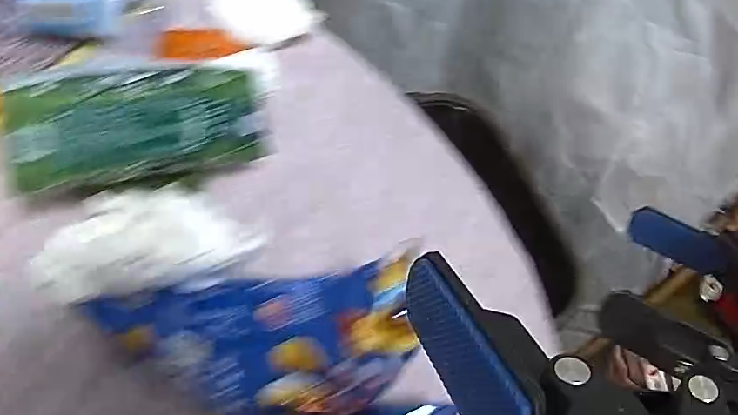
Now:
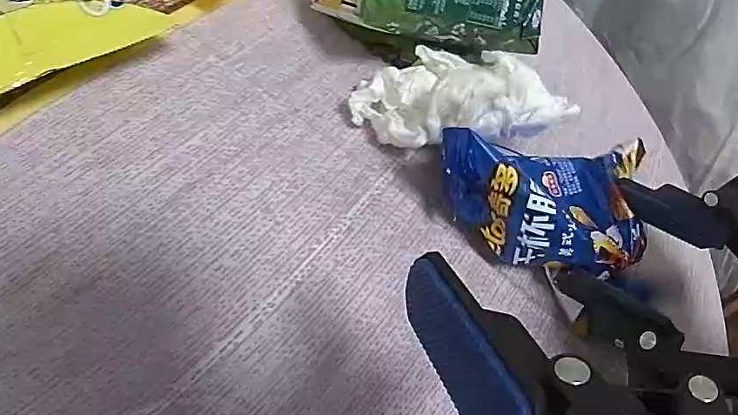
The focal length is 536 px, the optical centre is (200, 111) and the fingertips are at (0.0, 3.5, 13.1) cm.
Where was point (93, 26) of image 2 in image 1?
out of view
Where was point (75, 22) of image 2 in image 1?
out of view
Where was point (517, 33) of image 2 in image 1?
[229, 145]
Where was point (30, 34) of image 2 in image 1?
out of view
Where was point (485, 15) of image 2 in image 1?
[161, 147]
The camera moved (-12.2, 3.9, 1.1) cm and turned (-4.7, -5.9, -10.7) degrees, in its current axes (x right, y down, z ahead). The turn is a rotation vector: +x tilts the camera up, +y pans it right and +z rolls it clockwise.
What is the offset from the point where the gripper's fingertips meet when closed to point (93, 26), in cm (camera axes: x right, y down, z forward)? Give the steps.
In image 1: out of view, so can't triangulate
Depth by eye ≈ 20.1 cm
Right of the camera = (x - centre x) * depth / focal length = (93 - 200) * 20.1 / 536 = -4.0 cm
Down from the camera = (y - centre y) * depth / focal length = (26 - 111) * 20.1 / 536 = -3.2 cm
Offset = (right, down, depth) - fingertips = (-4.0, -3.2, 20.1) - (0.0, 3.5, 13.1) = (-4.0, -6.7, 7.0) cm
Between the fingers? no
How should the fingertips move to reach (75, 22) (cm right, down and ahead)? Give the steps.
In image 1: out of view, so can't triangulate
Depth by eye ≈ 19.9 cm
Right of the camera ≈ -4.8 cm
Down from the camera ≈ -3.4 cm
Offset = (right, down, depth) - fingertips = (-4.8, -3.4, 19.9) - (0.0, 3.5, 13.1) = (-4.8, -6.9, 6.8) cm
Between the fingers? no
